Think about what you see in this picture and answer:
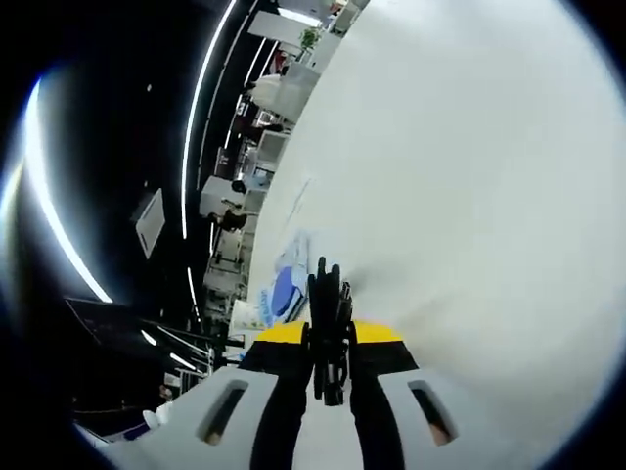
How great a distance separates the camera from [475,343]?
0.299ft

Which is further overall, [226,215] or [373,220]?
[226,215]

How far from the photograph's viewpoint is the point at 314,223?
40.9 centimetres

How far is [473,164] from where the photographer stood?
124 mm

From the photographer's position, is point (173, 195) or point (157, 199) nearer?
point (157, 199)

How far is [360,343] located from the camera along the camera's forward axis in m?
0.081

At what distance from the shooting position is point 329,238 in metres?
0.331

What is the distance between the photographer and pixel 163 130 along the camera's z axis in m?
2.635

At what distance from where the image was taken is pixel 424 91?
0.185 metres

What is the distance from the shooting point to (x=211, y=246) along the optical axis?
5.071 meters

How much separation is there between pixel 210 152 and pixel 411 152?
20.332 ft

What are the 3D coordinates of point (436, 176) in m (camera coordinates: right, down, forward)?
(0.100, -0.046, 0.160)

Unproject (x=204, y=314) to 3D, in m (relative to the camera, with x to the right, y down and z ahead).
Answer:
(-3.312, 2.395, 4.714)

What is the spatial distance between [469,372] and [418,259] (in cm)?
10.4

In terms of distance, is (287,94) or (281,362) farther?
(287,94)

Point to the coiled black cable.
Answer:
[328,308]

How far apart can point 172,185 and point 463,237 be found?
16.001 ft

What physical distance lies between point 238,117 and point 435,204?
11.889 ft
